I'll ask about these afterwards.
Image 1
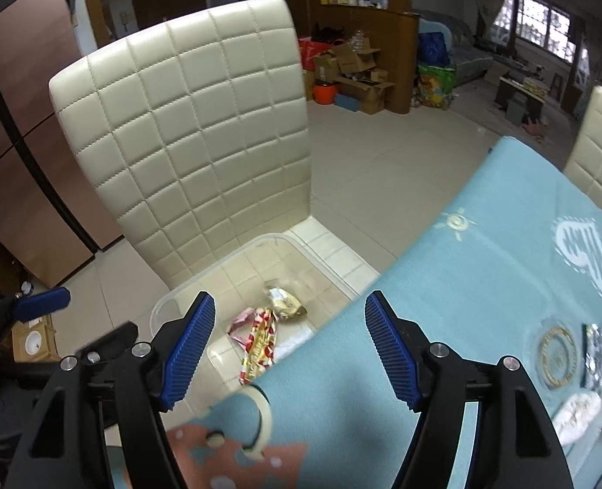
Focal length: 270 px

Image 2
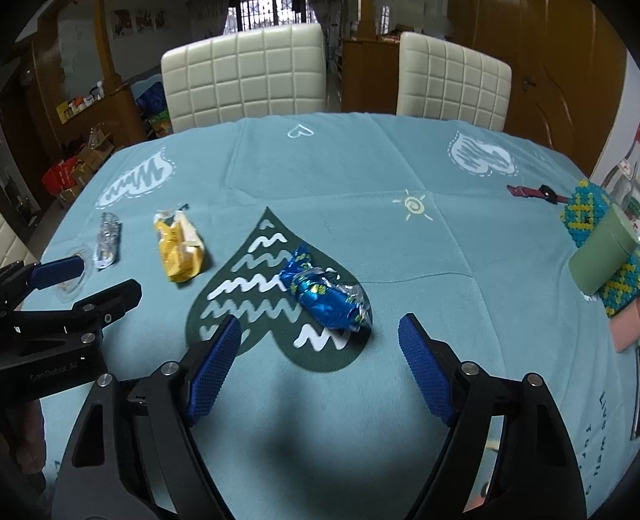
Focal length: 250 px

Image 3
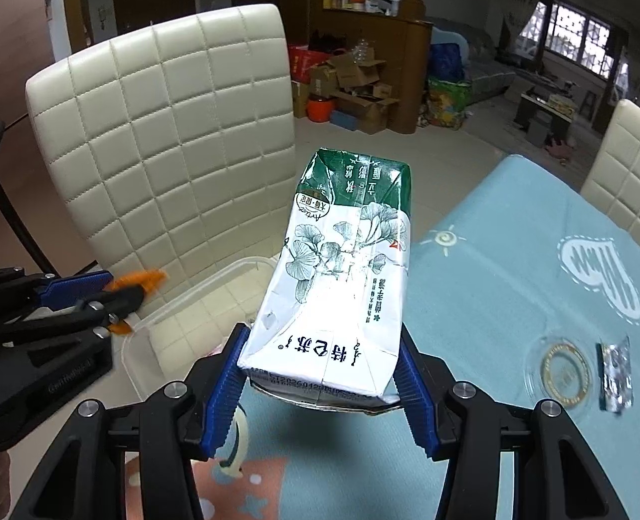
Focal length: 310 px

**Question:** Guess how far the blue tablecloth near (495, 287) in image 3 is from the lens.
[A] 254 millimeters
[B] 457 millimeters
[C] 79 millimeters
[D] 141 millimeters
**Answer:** [A]

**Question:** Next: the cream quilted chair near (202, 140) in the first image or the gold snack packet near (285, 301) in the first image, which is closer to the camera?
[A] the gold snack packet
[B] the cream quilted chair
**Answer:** [B]

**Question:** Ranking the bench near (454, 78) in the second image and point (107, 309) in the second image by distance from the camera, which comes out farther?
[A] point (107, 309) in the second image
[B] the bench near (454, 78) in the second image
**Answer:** [B]

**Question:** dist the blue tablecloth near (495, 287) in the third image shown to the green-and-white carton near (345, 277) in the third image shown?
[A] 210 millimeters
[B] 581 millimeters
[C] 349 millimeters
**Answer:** [A]

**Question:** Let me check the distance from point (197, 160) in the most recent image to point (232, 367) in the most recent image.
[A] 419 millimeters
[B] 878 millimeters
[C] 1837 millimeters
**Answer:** [A]

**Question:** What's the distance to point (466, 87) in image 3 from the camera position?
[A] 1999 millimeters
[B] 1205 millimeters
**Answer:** [A]

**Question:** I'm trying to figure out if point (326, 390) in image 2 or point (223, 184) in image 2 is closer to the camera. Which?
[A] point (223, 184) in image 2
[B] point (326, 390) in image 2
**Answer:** [B]

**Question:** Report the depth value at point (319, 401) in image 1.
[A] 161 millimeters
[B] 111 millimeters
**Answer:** [A]

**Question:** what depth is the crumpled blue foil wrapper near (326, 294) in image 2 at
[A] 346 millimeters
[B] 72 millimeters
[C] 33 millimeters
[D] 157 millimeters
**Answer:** [D]

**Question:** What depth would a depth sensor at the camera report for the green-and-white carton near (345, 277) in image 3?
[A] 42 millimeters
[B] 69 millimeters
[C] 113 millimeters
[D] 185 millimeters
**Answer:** [C]

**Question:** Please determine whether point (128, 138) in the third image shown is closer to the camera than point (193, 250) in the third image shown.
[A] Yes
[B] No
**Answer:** [A]

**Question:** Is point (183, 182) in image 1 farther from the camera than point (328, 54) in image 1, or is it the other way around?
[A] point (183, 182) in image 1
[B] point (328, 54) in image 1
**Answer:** [B]

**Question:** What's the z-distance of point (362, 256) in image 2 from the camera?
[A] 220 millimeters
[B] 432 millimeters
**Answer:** [A]

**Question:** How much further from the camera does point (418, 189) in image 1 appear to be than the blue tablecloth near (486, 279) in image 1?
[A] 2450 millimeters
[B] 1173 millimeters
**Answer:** [B]

